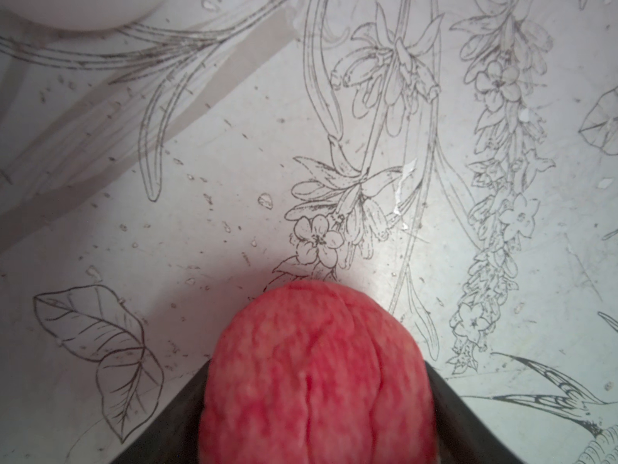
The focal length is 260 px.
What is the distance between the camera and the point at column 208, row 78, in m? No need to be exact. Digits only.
0.10
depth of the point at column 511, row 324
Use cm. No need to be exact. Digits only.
13
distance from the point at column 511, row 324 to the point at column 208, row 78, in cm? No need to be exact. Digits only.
17
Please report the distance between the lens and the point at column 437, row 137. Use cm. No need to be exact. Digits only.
11
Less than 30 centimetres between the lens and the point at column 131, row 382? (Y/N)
Y
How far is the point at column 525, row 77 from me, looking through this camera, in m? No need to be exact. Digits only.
0.11
